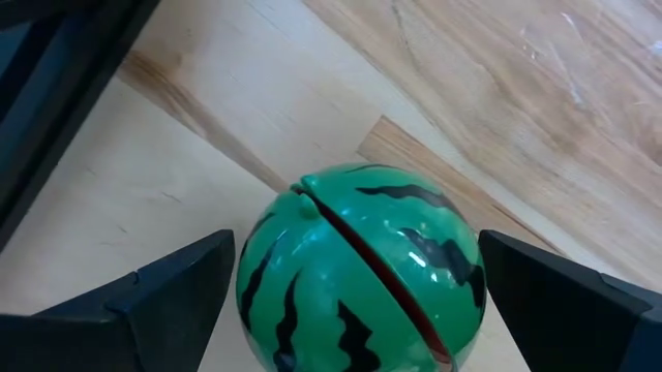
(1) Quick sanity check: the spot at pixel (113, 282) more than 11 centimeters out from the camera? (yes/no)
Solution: No
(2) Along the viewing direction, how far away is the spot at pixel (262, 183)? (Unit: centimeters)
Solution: 12.0 centimeters
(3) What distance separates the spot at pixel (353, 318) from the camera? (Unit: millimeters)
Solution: 63 millimeters
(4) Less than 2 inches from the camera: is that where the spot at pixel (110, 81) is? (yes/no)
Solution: No
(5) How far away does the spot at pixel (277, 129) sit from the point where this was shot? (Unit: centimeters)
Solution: 11.8 centimeters
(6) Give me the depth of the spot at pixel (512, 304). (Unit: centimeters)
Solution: 9.1 centimeters
